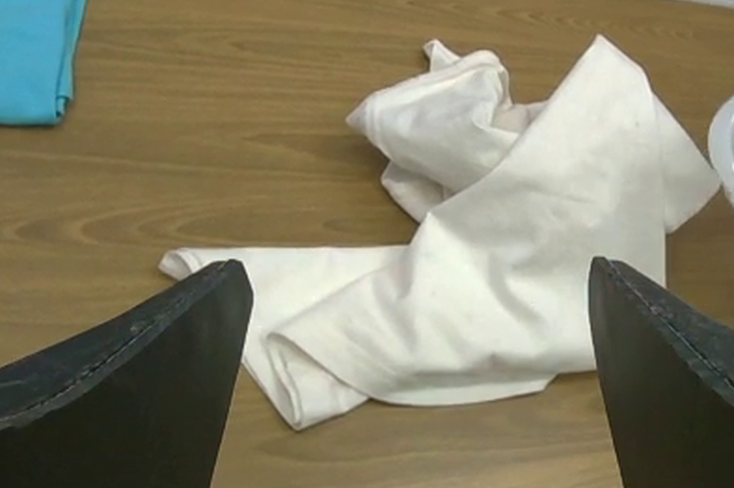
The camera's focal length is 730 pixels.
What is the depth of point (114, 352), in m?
0.094
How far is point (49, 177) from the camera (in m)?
0.457
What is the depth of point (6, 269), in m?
0.417
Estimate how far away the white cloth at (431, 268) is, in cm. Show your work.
Physical size ≈ 31.5 cm
Edge pixels: (271, 398), (651, 92)
Size in the image = √((651 - 271)² + (398 - 92)²) = 488 px
Distance = focal length · physical size / size in the image = 730 · 31.5 / 488 = 47.1 cm
